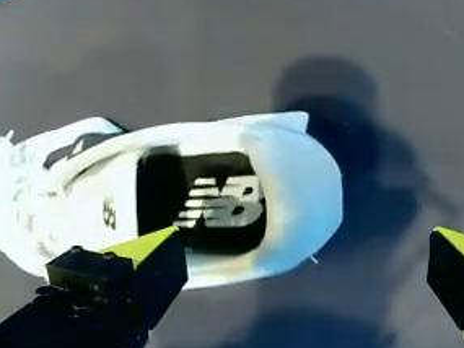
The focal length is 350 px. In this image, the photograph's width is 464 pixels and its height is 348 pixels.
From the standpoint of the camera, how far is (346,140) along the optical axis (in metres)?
0.21

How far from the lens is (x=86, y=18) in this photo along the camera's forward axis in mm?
257

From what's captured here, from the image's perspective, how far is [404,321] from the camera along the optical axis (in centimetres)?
21.5

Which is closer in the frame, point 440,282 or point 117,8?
point 440,282

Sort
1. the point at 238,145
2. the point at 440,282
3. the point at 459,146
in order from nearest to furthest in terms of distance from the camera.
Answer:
the point at 440,282 < the point at 238,145 < the point at 459,146

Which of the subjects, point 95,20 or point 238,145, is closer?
point 238,145

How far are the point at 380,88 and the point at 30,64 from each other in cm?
30.5

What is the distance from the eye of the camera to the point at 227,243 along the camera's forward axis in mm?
184

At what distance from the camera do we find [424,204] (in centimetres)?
20.6

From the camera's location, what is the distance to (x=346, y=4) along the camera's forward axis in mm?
207

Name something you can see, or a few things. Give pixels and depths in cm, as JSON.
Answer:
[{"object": "shoe", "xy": [67, 184], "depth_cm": 16.7}, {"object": "insole", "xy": [217, 199], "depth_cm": 19.7}]

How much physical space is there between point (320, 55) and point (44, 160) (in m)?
0.20

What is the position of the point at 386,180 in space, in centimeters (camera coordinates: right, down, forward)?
(10.0, 0.7, 21.1)

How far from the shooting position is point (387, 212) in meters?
0.21

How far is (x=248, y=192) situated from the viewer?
7.54 inches

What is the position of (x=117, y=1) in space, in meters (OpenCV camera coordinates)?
(-0.101, -0.135, 0.249)

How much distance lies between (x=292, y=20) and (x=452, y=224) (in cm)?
18.3

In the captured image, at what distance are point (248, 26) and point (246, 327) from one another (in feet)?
0.72
